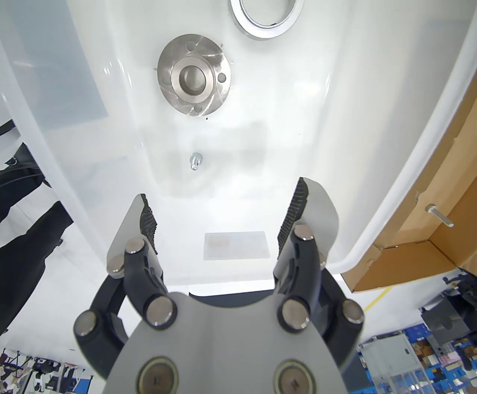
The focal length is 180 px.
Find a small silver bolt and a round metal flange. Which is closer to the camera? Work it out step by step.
Small silver bolt: at (195, 161), depth ≈ 17.4 cm
Round metal flange: at (169, 71), depth ≈ 12.9 cm
Comparison: 12.9 < 17.4
Closer: round metal flange
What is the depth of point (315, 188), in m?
0.101
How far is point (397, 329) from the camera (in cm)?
360.1
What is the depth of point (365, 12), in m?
0.119
